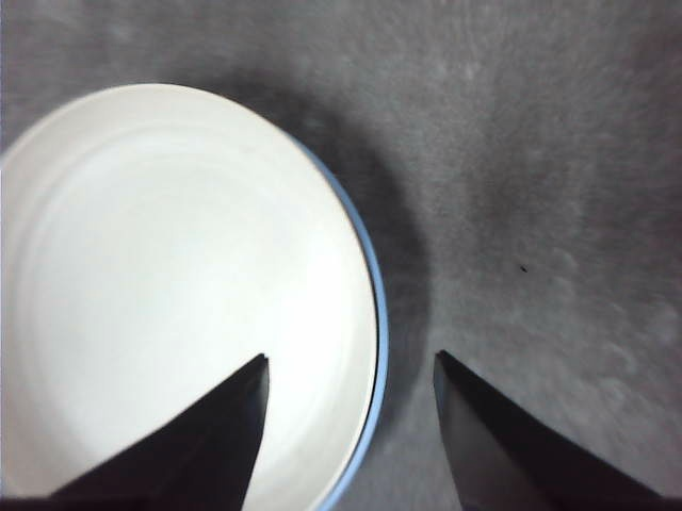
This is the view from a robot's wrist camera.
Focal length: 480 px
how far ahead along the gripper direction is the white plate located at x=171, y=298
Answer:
Roughly 10.6 cm.
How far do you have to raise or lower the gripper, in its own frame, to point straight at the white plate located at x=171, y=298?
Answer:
Move 3.3 cm down.
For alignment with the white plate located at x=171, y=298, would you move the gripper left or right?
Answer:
Should be left.
